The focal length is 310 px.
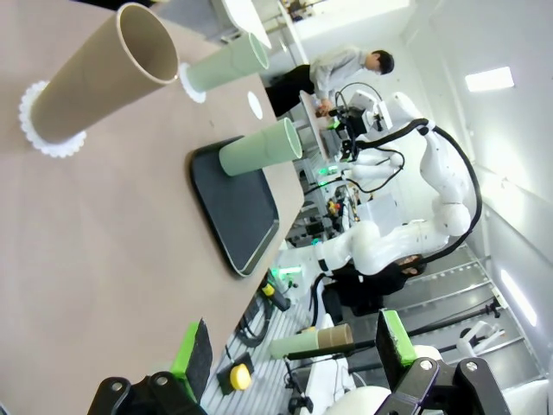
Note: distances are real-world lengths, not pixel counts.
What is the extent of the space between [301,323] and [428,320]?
10.078 ft

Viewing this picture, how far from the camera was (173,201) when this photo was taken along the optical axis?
46.8 centimetres

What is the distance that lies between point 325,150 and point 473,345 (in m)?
1.81

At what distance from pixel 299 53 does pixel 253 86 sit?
2996 mm

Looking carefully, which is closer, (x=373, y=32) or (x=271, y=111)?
(x=271, y=111)

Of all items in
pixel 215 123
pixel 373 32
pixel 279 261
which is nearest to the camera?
pixel 215 123

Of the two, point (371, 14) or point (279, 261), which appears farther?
point (371, 14)

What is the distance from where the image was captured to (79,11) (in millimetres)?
333

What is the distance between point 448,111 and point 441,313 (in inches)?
110.85

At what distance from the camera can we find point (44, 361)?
205 mm

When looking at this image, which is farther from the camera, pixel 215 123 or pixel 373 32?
pixel 373 32

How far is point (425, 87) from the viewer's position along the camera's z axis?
14.788ft

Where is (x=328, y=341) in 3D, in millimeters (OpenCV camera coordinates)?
(152, 371, 852)

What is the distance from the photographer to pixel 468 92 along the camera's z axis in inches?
123.27

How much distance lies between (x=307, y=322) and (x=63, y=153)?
1188 mm

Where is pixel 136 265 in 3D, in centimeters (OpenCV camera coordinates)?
(-17.3, 6.6, 36.1)

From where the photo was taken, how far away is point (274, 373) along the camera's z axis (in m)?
0.90

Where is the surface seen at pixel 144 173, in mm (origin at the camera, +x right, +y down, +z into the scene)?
(-187, -56, 421)

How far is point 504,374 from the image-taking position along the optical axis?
222.9 cm

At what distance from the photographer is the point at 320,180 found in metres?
2.74

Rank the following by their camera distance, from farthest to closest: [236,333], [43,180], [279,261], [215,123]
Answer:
[279,261], [236,333], [215,123], [43,180]

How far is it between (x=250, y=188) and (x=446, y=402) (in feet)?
2.28

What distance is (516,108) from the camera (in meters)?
2.27
